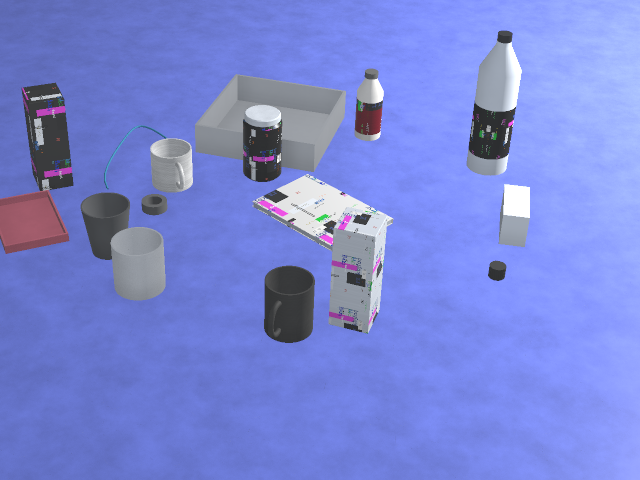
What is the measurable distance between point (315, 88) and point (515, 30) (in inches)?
31.17

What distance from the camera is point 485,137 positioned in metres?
2.236

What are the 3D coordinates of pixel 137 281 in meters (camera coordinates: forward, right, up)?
(1.847, -0.320, -0.073)

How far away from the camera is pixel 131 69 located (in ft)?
8.732

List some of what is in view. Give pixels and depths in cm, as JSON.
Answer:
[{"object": "jar", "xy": [262, 143], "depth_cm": 216.7}, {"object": "bottle", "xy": [369, 107], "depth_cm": 234.7}]

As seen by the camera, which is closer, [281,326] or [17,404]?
[17,404]

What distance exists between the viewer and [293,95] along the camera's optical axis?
8.162 ft

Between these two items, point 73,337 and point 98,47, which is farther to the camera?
point 98,47

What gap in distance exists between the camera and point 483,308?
188.8cm

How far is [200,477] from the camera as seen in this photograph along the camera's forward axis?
1.527 meters

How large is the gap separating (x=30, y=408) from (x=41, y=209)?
0.577 m

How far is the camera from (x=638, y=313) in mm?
1893

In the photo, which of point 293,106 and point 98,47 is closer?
point 293,106

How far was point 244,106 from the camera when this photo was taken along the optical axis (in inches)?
98.72

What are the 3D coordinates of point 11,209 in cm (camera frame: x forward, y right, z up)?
(209.6, -61.5, 6.1)

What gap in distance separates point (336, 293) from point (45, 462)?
0.551m

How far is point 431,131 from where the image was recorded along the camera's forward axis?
8.018 ft

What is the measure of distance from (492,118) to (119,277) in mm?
860
